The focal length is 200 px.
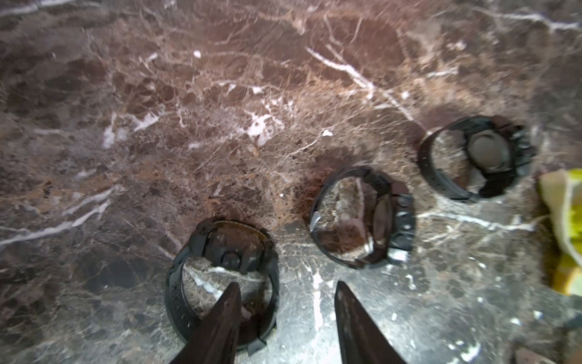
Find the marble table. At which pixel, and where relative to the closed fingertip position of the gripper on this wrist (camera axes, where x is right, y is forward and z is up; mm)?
[158,94], offset (-107, 75, 114)

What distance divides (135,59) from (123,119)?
0.168 feet

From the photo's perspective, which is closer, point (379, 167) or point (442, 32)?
point (379, 167)

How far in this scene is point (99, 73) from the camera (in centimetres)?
16.5

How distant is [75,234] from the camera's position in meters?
0.14

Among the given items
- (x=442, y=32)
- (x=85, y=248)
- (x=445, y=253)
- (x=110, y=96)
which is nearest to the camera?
(x=85, y=248)

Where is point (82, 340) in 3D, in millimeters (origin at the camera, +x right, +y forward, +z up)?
(-133, 133, -101)

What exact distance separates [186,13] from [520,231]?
0.39 m

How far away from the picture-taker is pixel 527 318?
0.19 metres

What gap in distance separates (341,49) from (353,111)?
6.5 centimetres

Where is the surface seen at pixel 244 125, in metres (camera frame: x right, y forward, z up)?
(-0.036, 0.179, 0.042)

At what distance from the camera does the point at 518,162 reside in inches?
6.75

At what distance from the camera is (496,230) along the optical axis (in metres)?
0.21

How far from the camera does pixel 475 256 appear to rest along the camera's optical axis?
19.6 centimetres

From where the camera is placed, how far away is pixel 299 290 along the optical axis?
0.16m

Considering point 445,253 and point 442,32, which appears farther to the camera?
point 442,32

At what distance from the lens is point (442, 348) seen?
174 mm

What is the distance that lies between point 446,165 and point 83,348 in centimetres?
32.6
